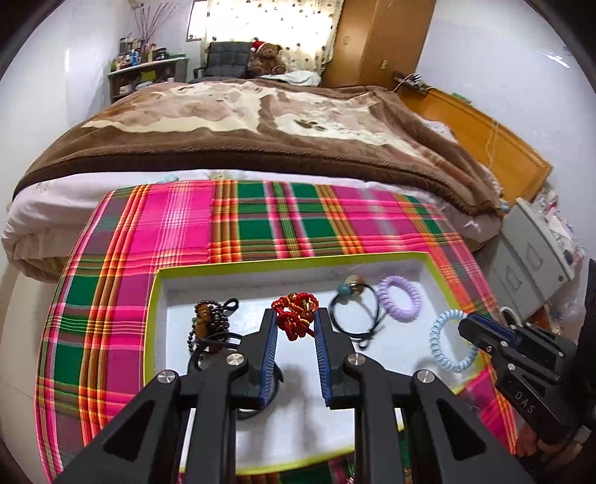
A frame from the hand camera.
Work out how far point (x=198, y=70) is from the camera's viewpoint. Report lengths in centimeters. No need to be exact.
151 cm

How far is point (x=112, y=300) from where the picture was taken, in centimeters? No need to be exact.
16 cm

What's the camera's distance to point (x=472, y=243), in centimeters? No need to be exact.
68 cm

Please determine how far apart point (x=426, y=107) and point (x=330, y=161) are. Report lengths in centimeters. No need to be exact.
154 cm

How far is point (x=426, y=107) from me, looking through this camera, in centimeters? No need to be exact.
125 cm

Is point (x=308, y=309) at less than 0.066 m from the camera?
No

